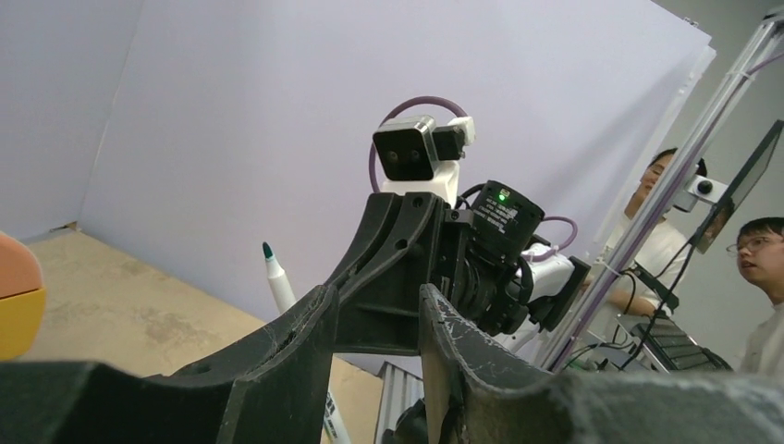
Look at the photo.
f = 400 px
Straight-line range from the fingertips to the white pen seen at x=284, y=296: 5.0cm.
